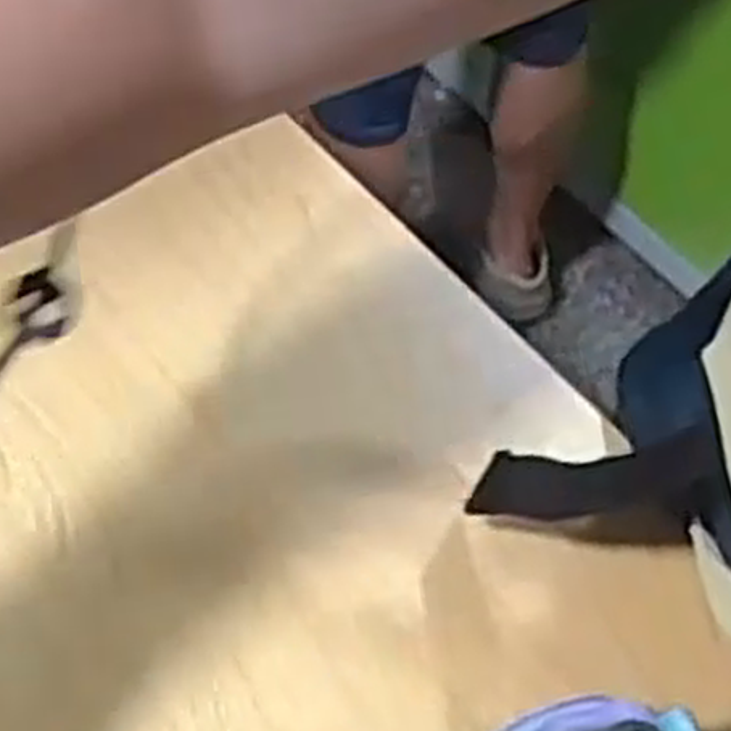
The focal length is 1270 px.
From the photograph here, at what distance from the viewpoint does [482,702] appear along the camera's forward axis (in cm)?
53.5

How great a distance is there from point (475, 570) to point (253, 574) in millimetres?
94

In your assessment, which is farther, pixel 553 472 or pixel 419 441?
pixel 419 441

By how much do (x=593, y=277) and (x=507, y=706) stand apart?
1.046m

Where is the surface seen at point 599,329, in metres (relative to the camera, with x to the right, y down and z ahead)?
(0.270, -0.046, 1.519)

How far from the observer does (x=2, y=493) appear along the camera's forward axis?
54.3 centimetres

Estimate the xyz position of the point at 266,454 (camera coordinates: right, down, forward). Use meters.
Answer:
(-0.045, 0.039, 0.574)

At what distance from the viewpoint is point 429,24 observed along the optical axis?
292mm

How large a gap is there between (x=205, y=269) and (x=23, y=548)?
15.3cm

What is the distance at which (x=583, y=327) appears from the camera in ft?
4.980

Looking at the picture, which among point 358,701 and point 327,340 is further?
point 327,340

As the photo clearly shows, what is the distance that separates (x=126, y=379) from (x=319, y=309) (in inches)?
3.88

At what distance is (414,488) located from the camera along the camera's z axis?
0.575 m

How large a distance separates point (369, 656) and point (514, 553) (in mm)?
77

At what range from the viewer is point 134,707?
51.5 cm

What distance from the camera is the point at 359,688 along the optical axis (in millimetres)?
533

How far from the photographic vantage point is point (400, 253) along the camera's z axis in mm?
625

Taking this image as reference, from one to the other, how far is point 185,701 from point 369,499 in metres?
0.115

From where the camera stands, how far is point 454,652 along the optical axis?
54.5cm

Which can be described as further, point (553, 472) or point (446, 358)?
point (446, 358)

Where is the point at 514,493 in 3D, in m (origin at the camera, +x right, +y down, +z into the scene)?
(0.058, 0.049, 0.530)
